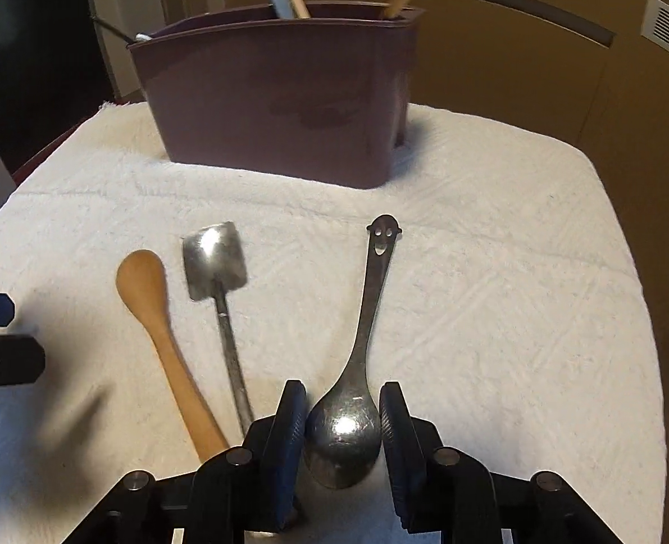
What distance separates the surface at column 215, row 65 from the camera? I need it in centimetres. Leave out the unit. 16.9
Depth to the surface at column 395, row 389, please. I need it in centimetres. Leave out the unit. 11.3
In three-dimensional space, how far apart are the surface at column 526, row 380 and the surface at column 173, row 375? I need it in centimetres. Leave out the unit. 15.6
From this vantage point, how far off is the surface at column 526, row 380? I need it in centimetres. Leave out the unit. 13.2
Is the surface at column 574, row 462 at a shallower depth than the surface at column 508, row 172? Yes
